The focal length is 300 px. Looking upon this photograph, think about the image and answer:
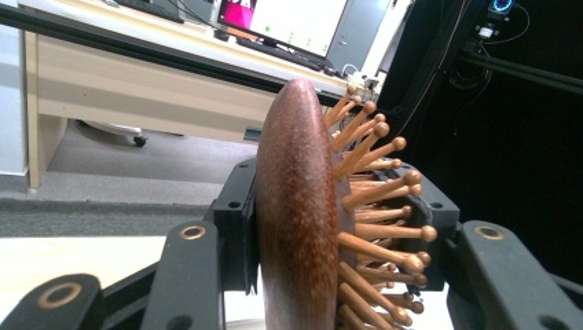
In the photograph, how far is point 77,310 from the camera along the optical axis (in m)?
0.051

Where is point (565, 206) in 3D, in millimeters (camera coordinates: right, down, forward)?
(896, 137, 970)

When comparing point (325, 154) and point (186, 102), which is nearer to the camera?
point (325, 154)

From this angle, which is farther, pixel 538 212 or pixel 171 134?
pixel 171 134

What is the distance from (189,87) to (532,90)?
4.203ft

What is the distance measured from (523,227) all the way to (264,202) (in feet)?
4.340

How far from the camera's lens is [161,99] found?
3.961ft

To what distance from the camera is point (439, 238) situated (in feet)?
0.274

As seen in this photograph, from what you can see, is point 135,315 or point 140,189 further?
point 140,189

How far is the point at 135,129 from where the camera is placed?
168.5 cm

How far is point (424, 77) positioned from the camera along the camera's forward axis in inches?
47.92

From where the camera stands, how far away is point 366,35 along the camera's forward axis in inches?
188.40

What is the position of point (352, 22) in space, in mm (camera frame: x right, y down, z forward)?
(935, -2207, 4604)

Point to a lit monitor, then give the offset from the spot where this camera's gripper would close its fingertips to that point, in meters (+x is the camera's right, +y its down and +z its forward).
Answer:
(296,21), offset (0.011, -0.754, 1.430)

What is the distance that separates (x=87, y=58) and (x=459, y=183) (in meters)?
1.524

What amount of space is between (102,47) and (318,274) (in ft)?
3.051

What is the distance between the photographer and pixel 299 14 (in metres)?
1.532

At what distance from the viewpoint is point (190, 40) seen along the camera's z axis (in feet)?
3.601
